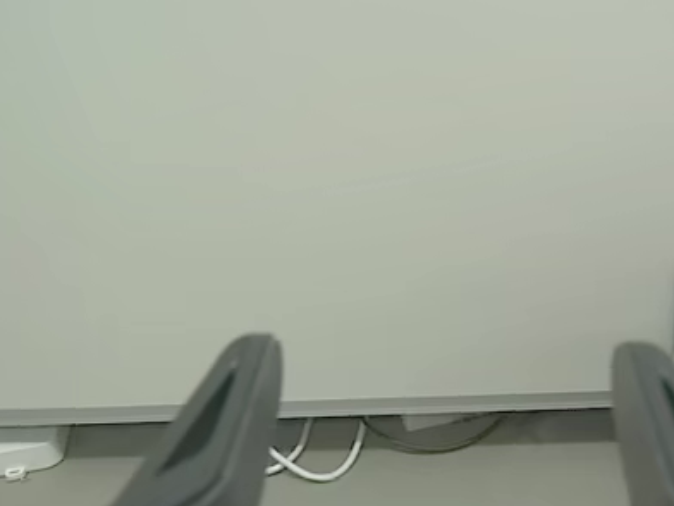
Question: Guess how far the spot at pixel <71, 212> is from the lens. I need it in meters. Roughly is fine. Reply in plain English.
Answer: From where the picture was taken, the spot at pixel <71, 212> is about 0.79 meters away.

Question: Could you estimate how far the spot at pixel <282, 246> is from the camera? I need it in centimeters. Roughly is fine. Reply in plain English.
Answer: Relative to the camera, the spot at pixel <282, 246> sits at a depth of 78 centimeters.

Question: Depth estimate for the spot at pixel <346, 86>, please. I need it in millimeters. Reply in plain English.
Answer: Along the camera's viewing axis, the spot at pixel <346, 86> is 705 millimeters out.

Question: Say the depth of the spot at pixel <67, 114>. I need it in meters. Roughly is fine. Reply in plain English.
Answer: The camera sees the spot at pixel <67, 114> at a depth of 0.75 meters.

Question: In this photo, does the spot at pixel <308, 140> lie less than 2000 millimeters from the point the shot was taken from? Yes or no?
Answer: yes

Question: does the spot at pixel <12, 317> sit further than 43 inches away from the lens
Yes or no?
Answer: no

